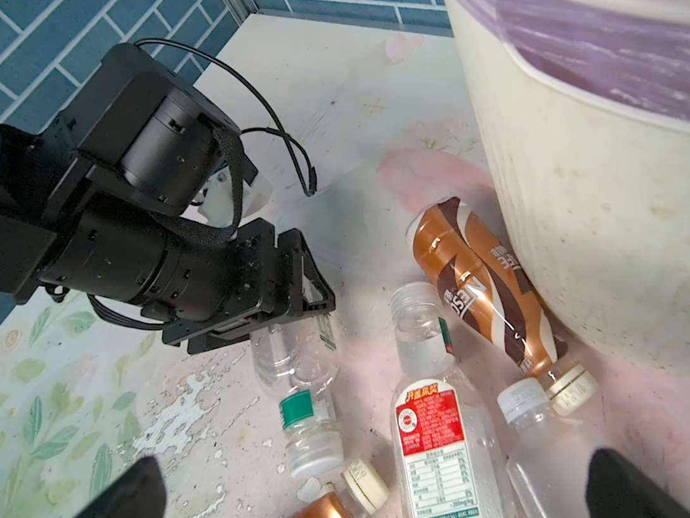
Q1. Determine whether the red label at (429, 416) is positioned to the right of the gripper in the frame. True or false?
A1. true

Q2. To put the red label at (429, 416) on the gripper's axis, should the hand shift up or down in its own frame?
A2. Shift down.

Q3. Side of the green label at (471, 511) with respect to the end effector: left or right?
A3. Confirmed: right.

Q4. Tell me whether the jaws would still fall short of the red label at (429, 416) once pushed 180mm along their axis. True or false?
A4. false

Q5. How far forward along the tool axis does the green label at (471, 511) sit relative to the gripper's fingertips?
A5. 0.086m or so.

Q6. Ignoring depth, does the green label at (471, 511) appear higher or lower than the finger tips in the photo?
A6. The green label at (471, 511) is lower in the photo.

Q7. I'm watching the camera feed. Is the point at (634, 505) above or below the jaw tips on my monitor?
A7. In the 2D image, the point at (634, 505) is below the jaw tips.

